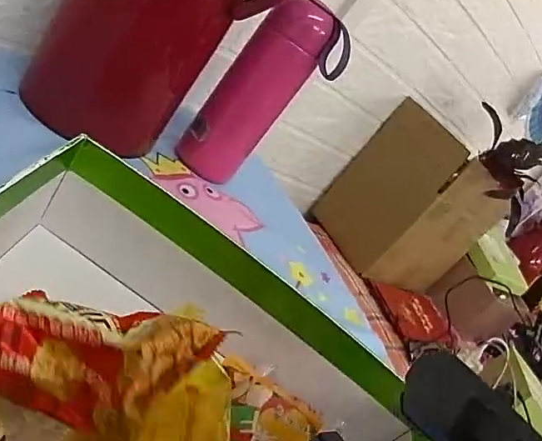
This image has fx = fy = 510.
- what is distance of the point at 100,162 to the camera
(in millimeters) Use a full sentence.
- Along the camera's viewing axis, the point at 100,162 is 262 mm out.
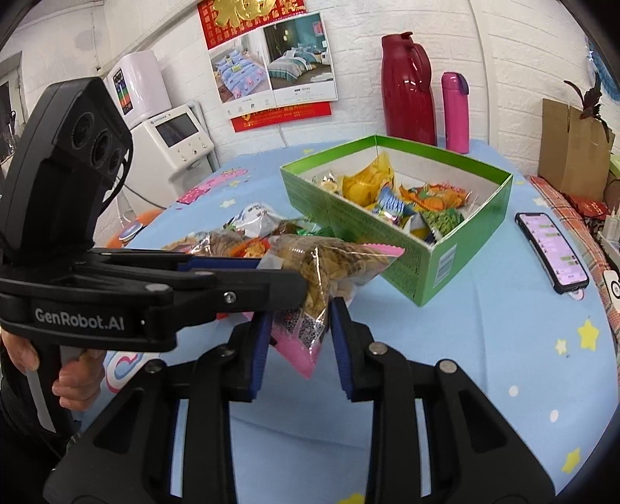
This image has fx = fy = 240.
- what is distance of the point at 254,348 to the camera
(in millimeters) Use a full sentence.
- Along the camera's viewing axis, the point at 254,348 is 79 mm out.
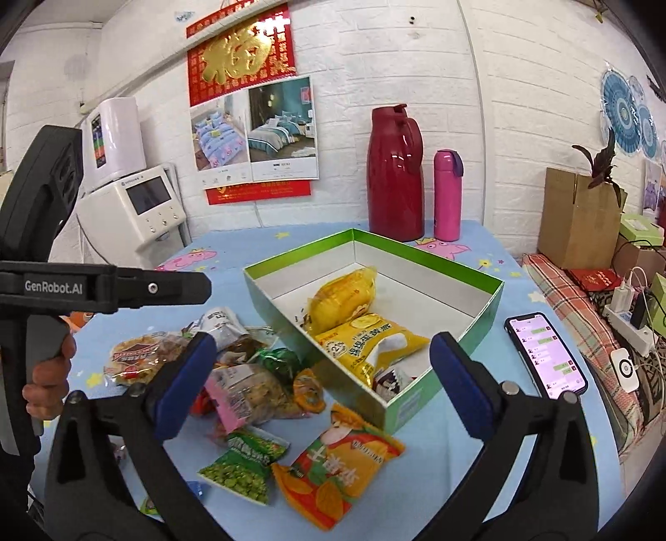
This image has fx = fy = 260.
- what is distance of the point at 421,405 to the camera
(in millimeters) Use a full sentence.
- Along the camera's viewing axis, the point at 421,405 is 185 mm out.
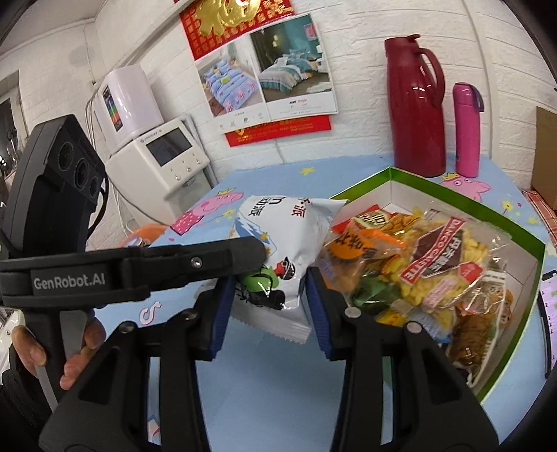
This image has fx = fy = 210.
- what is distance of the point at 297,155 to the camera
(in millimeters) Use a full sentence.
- Along the camera's viewing axis, the point at 297,155 is 615 mm out.
